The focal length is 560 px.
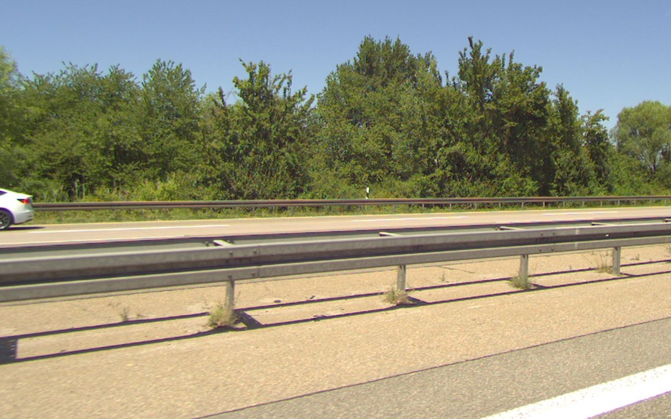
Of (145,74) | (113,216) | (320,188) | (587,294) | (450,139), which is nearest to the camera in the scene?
(587,294)

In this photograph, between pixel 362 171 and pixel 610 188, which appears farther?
pixel 362 171

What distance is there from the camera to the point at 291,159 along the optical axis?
30283mm

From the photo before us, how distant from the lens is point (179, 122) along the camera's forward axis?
5386 centimetres

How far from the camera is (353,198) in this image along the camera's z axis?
28.4 metres

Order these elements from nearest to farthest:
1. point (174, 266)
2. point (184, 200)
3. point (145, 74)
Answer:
point (174, 266)
point (184, 200)
point (145, 74)

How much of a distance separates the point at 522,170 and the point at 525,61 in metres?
7.28

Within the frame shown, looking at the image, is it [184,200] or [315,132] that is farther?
[315,132]

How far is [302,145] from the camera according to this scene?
30.0 metres

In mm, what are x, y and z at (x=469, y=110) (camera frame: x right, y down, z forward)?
(8777, -6236, 35805)

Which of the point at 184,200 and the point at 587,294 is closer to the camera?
the point at 587,294

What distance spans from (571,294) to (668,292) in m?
1.27

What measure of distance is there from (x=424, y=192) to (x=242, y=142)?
473 inches

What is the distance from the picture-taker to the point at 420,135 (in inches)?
1418

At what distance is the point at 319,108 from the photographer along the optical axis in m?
58.2

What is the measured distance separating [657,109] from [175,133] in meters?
66.0

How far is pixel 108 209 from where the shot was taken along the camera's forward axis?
26391mm

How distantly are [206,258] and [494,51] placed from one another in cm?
3634

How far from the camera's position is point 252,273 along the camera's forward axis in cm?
506

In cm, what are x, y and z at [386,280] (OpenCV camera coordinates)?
(66, 89, 734)

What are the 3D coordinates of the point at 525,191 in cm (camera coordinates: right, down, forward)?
(1329, -120, 3854)

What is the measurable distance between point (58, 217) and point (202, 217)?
520 cm

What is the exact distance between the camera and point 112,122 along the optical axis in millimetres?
51604
